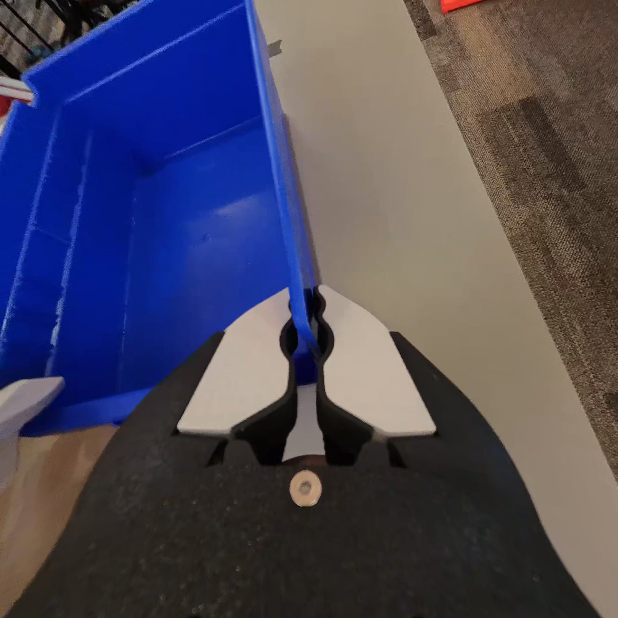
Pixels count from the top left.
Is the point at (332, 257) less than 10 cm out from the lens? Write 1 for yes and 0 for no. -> 0
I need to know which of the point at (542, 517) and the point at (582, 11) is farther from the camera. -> the point at (582, 11)
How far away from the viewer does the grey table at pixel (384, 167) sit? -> 21.4 cm
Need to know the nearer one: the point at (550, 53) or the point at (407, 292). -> the point at (407, 292)
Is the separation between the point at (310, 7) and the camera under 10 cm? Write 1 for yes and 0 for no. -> 0
